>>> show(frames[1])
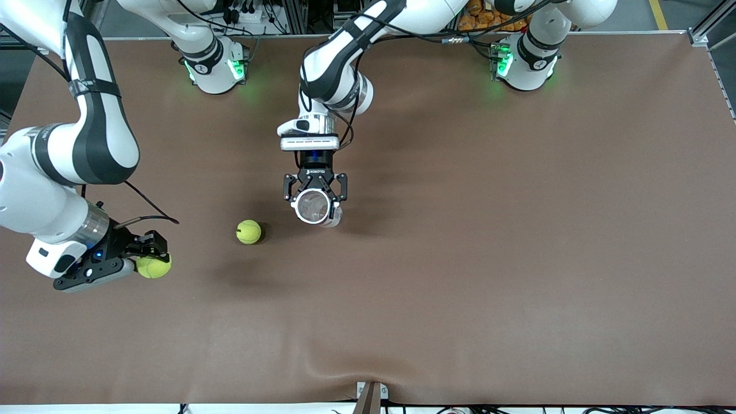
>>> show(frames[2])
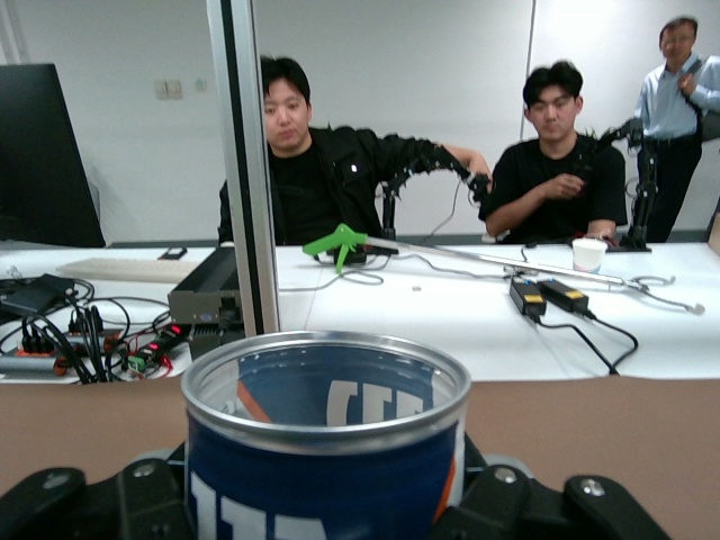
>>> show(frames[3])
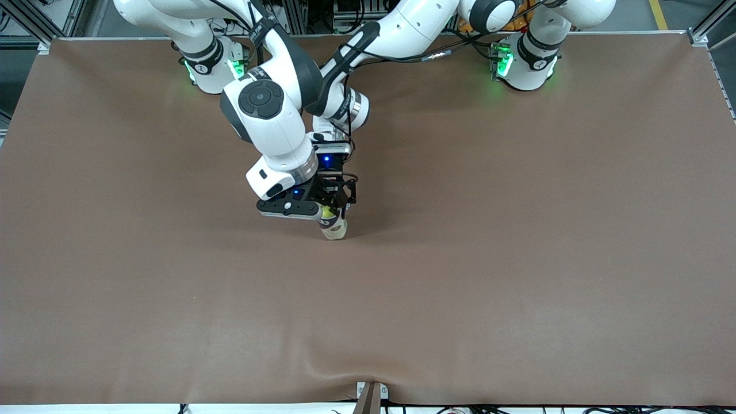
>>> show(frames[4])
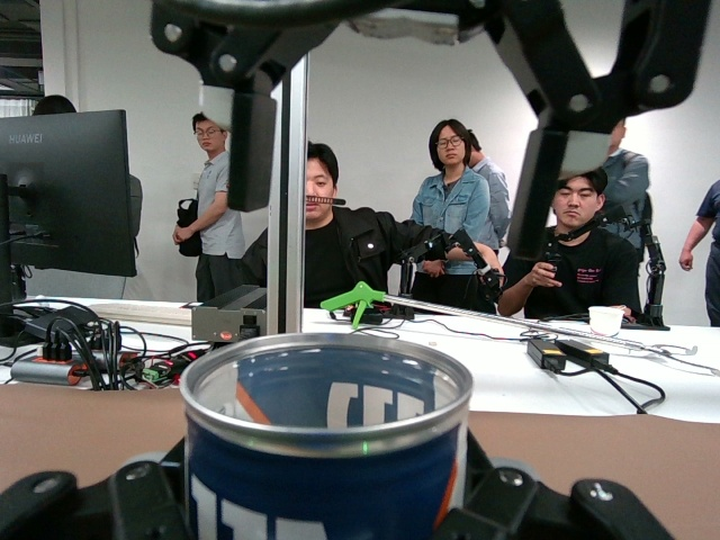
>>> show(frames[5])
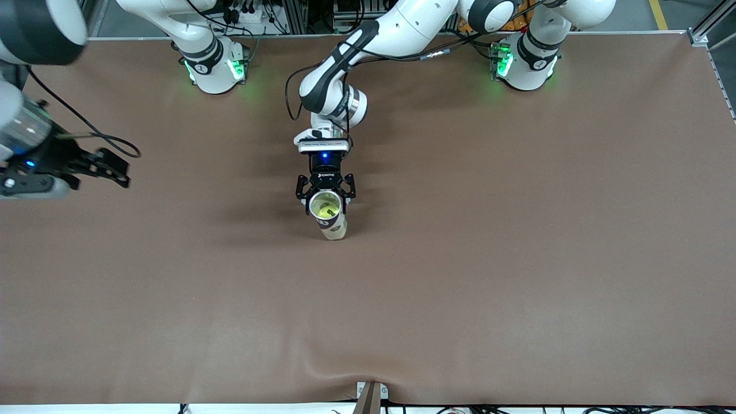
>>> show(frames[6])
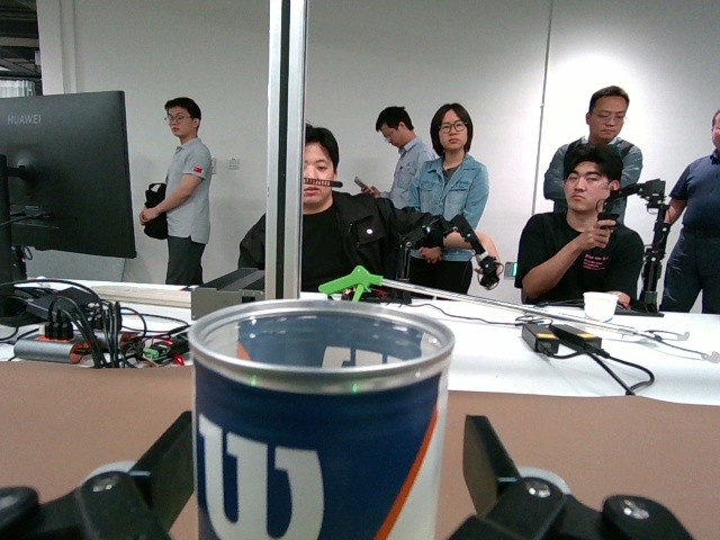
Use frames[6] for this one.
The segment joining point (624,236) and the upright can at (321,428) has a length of 1686 millimeters.
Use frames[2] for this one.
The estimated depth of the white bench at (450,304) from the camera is 888 millimeters.
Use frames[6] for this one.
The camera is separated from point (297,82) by 516 millimeters.
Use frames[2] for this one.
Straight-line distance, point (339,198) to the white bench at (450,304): 803 millimeters.
